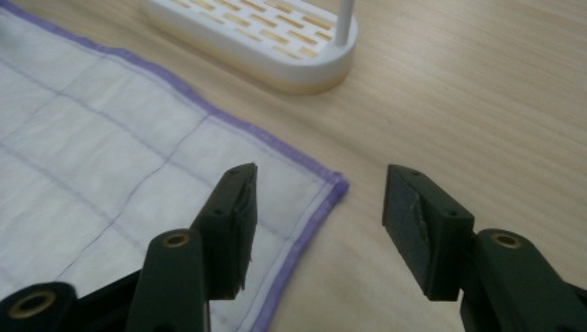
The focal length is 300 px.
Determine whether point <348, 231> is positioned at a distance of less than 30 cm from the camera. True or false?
True.
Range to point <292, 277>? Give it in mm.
145 mm.
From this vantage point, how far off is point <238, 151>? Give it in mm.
176 mm.
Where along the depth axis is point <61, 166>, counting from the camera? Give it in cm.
17.2 cm.
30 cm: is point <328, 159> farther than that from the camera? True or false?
False.
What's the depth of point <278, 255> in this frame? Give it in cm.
15.0 cm.
